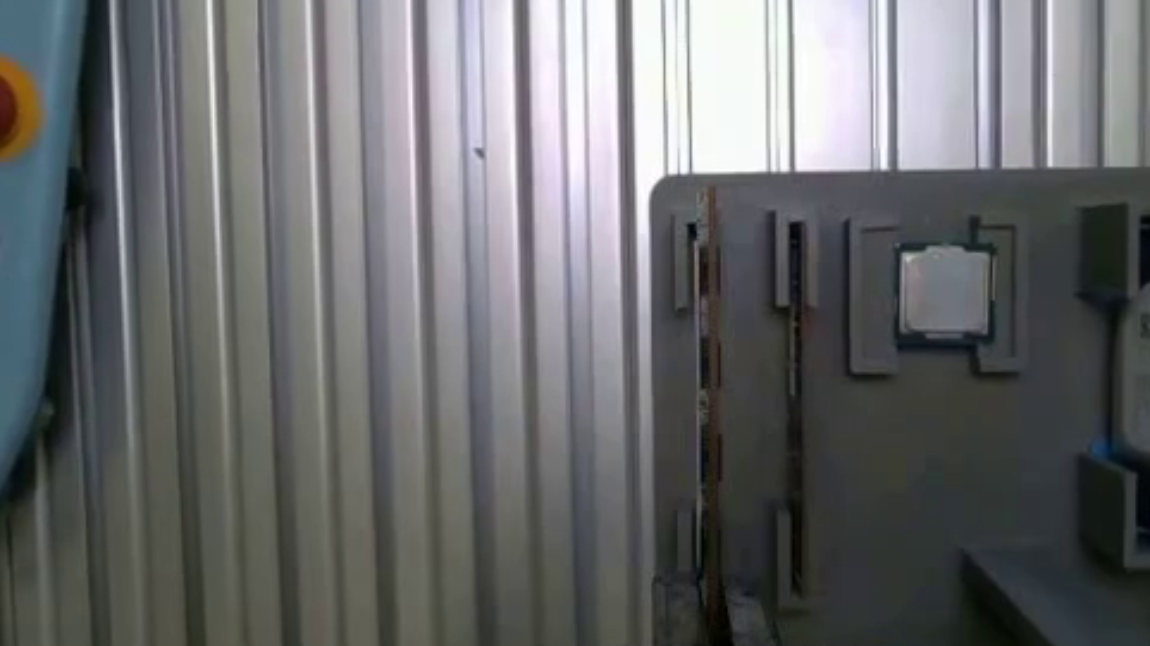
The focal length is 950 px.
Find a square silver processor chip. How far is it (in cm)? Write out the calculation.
Pixel: (943, 277)
Endpoints: (898, 293), (991, 293)
Apparent size = 991 - 898 = 93 px
True size ~ 3.4 cm
Depth = focal length * true size / apparent size = 950 * 3.4 / 93 = 34.7 cm
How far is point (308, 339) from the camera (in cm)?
37.0
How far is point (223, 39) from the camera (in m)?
0.367
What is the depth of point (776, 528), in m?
0.347
